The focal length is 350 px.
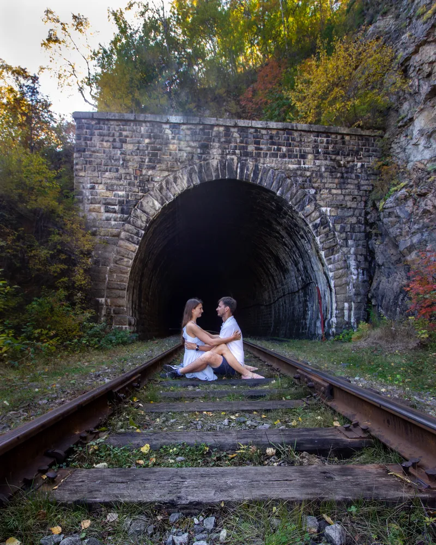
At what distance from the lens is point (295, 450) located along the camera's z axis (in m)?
2.37

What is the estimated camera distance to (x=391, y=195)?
10570mm

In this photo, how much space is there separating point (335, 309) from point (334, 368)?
17.5ft

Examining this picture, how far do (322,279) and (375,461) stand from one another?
31.8 feet

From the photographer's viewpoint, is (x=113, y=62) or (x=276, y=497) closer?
(x=276, y=497)

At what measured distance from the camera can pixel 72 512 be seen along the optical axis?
5.37 feet

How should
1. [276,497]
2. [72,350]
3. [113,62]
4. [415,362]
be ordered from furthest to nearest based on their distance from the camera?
[113,62], [72,350], [415,362], [276,497]

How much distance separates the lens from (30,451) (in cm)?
209

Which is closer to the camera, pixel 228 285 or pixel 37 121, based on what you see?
pixel 37 121

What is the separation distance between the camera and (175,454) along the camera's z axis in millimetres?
2334

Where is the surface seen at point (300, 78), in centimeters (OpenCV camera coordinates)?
(313, -739, 1341)

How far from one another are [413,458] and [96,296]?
9.68 meters

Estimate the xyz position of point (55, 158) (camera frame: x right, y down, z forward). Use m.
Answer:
(-5.91, -4.13, 12.77)

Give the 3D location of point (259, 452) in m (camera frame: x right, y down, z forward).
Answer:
(0.27, 1.19, 2.31)

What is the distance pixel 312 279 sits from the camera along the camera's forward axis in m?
12.2

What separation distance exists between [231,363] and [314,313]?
7826 mm

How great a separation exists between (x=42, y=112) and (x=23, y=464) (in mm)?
14195

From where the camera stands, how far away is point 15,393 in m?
4.24

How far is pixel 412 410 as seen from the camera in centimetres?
259

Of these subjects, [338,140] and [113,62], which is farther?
[113,62]

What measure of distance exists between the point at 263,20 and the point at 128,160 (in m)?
16.3

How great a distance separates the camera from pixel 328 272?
1116cm

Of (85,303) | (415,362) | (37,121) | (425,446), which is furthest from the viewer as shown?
(37,121)
